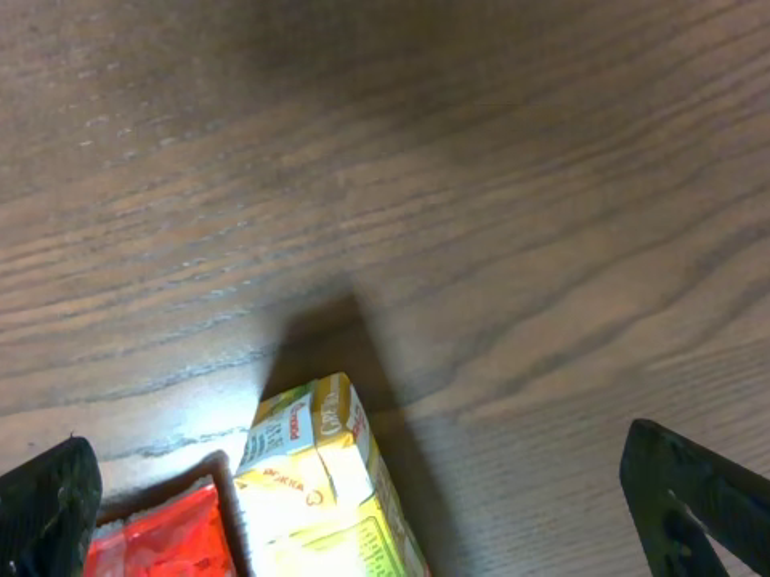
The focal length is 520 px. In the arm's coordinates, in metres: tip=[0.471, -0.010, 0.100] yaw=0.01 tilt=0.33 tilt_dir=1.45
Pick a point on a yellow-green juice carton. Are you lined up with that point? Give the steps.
Yellow-green juice carton: at (320, 465)
Where the gripper would land: (336, 349)
Gap right in the picture ≈ -0.006 m
Gap up in the picture ≈ -0.022 m
Picture right, in the arm's axes = (cos(yaw), sin(yaw)) = (cos(0.01), sin(0.01)) = (1.000, 0.010)
Picture up, in the arm's axes = (-sin(yaw), cos(yaw)) = (-0.010, 1.000)
Move = gap right * picture right + gap up * picture up = -0.006 * (1.000, 0.010) + (-0.022) * (-0.010, 1.000) = (-0.006, -0.022) m
New position = tip + move = (0.471, -0.010) + (-0.006, -0.022) = (0.465, -0.032) m
Distance to move = sqrt((-0.006)^2 + (-0.022)^2) = 0.023 m
Lined up (within 0.02 m)? 0.023 >= 0.02, so no
